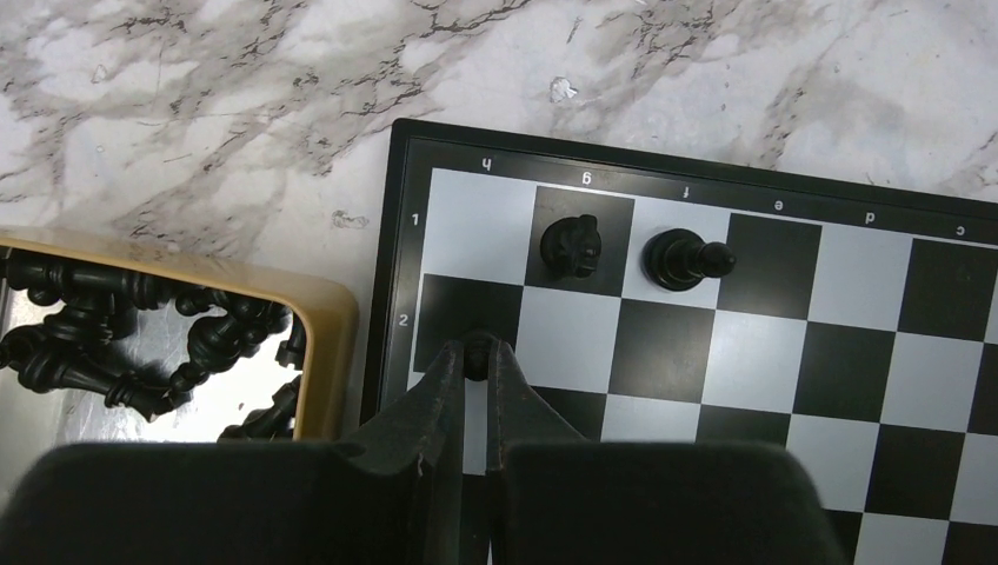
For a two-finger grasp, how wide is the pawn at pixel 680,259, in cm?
1.8cm
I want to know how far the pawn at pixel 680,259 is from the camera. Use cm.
15.2cm
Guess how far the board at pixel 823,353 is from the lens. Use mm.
168mm
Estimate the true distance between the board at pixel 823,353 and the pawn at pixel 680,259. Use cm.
6.4cm
